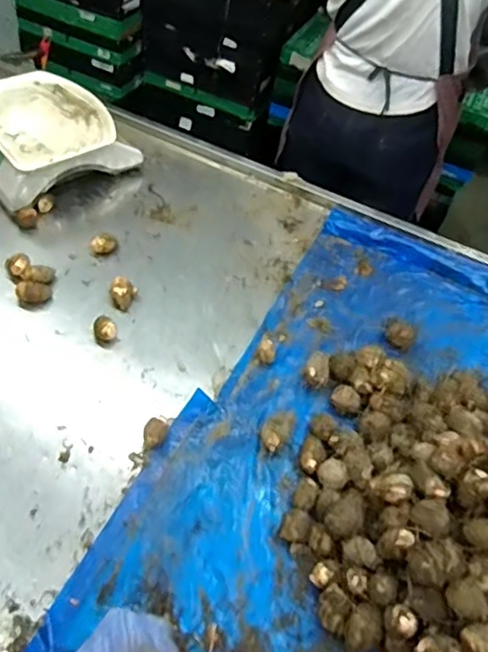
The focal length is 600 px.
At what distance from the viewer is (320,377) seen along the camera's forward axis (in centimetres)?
90.2

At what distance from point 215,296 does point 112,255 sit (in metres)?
0.196

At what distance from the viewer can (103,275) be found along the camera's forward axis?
39.13 inches

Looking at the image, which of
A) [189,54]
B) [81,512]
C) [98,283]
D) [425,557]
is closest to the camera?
[425,557]

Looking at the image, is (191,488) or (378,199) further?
(378,199)

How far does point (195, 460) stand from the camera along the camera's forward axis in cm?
82.9

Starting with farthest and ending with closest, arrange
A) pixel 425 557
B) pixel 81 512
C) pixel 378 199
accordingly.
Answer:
pixel 378 199 → pixel 81 512 → pixel 425 557

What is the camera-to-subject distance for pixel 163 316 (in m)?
0.968

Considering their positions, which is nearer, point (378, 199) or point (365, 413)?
point (365, 413)

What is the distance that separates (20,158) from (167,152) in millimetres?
324

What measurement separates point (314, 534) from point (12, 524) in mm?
365

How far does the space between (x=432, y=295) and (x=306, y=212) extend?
0.907ft

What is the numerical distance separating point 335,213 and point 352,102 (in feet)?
1.093

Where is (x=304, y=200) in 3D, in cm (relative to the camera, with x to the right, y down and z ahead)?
(11.8, -25.7, 117.5)

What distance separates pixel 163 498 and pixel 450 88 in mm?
1002

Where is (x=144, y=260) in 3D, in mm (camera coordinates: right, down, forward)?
(-178, -121, 1030)

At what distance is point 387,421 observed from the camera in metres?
0.857

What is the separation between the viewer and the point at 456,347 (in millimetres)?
1006

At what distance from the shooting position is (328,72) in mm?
1281

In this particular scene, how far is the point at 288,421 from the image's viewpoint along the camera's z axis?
85.0 centimetres

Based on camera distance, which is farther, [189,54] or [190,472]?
[189,54]

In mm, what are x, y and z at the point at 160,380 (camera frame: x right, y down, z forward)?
(-128, 73, 898)

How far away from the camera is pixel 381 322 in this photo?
1.002m
